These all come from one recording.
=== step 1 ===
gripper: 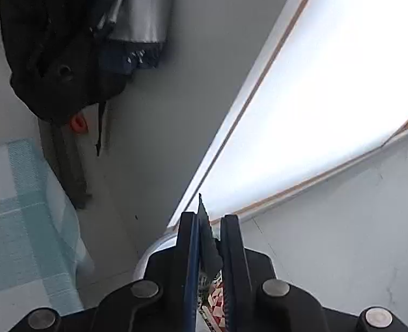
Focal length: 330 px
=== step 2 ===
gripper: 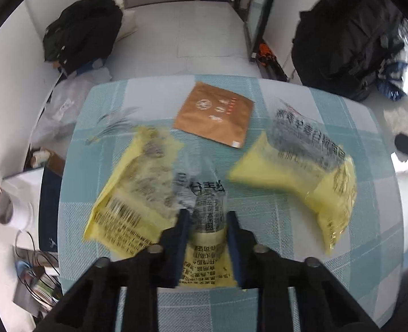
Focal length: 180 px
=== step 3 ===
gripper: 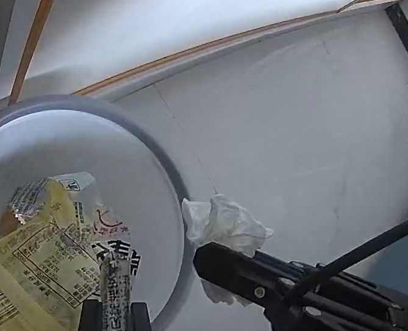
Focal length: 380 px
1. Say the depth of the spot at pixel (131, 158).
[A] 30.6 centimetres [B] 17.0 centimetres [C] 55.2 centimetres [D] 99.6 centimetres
[A] 30.6 centimetres
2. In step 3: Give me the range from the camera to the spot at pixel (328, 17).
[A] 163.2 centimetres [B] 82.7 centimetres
[B] 82.7 centimetres
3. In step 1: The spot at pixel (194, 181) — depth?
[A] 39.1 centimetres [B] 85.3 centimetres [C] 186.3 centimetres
[A] 39.1 centimetres
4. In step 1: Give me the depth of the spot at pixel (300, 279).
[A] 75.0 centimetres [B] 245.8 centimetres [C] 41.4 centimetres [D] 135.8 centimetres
[A] 75.0 centimetres
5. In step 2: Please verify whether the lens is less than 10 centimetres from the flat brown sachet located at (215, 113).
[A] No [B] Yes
[A] No
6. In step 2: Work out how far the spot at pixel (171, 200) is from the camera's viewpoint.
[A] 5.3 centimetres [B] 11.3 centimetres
[B] 11.3 centimetres
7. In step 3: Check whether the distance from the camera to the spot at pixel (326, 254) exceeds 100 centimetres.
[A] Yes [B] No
[B] No
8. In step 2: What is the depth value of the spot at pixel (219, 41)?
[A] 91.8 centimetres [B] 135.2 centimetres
[A] 91.8 centimetres
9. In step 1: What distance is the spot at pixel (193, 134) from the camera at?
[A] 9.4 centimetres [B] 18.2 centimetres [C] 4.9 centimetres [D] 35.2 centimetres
[D] 35.2 centimetres
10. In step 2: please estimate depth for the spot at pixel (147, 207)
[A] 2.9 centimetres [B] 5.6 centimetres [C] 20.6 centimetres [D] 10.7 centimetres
[D] 10.7 centimetres
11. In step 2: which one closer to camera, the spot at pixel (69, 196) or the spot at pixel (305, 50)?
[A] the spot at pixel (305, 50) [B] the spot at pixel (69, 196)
[B] the spot at pixel (69, 196)
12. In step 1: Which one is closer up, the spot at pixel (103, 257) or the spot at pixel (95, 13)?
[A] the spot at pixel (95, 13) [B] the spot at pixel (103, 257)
[A] the spot at pixel (95, 13)
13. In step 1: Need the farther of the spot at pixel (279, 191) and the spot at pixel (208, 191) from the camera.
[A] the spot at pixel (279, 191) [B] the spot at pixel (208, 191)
[A] the spot at pixel (279, 191)
